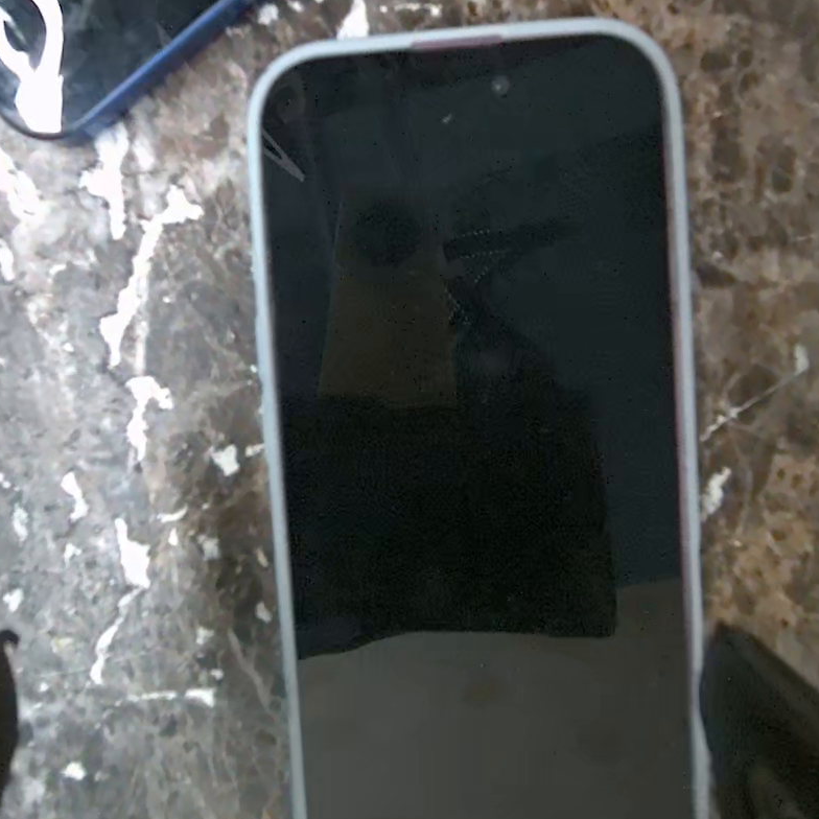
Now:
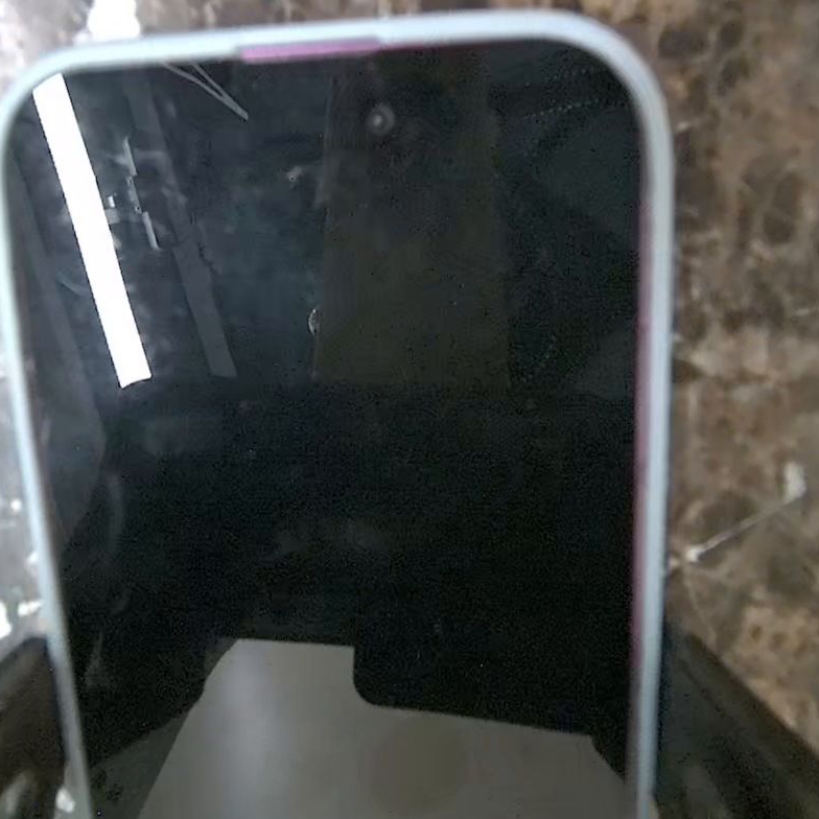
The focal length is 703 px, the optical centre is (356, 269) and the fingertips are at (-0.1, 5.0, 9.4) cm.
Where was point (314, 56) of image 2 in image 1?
[461, 48]
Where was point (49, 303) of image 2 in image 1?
[285, 216]
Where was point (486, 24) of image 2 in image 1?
[567, 26]
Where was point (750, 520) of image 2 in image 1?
[772, 388]
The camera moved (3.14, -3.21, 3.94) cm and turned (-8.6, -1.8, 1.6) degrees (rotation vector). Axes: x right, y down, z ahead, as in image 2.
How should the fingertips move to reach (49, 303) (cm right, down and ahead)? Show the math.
Same point in image 1: (285, 216)
Lens distortion: small
With the camera's turn undone = (285, 216) rotated by (8.6, 1.8, -1.6) degrees = (303, 110)
Disparity in x = 303 - 49 = 254 px
Pixels from centre = 303 - 356 = -53 px
Depth = (focal length · move right - pixels from centre · move ahead) / disparity = (703 · 3.14 - (-53) · 3.94) / 254 = (2207.42 - (-208.82)) / 254 = 2416.24 / 254 = 9.5 cm
Right of the camera = (x - centre x) · depth / focal length = (49 - 356) · 9.5 / 703 = -4.1 cm
Down from the camera = (y - centre y) · depth / focal length = (303 - 269) · 9.5 / 703 = 0.5 cm
From the fingertips = (right, down, depth) - fingertips = (-4.1, 0.5, 9.5) - (-0.1, 5.0, 9.4) = (-4.0, -4.5, 0.1) cm
Is that point where the fingertips would close? no
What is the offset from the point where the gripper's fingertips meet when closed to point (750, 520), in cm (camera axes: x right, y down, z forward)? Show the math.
Same point in image 1: (772, 388)
Lens distortion: small
With the camera's turn undone = (772, 388) rotated by (8.6, 1.8, -1.6) degrees = (799, 271)
Disparity in y = 271 - 520 = -249 px
Pixels from centre = 271 - 269 = 2 px
Depth = (focal length · move down - pixels from centre · move ahead) / disparity = (703 · (-3.21) - 2 · 3.94) / (-249) = (-2256.63 - 7.88) / (-249) = -2264.51 / (-249) = 9.1 cm
Right of the camera ≈ 5.1 cm
Down from the camera ≈ 3.1 cm
From the fingertips = (right, down, depth) - fingertips = (5.1, 3.1, 9.1) - (-0.1, 5.0, 9.4) = (5.2, -1.9, -0.3) cm
Is that point where the fingertips would close? no
